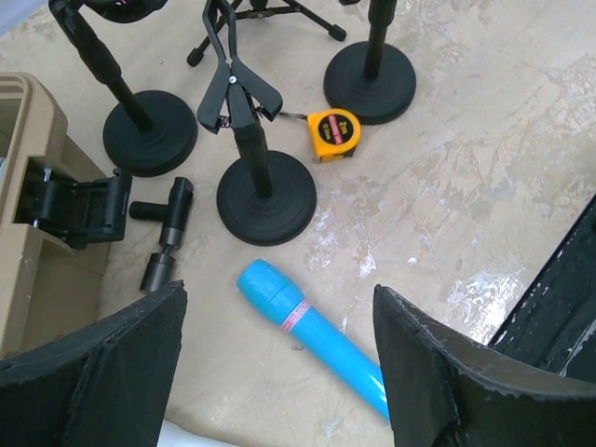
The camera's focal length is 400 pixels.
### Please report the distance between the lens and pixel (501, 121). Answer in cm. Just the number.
47

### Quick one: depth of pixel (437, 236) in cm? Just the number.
43

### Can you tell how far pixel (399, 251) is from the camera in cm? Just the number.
42

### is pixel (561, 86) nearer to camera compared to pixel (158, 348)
No.

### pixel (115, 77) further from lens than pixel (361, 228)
No.

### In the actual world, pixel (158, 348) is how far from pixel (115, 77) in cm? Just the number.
34

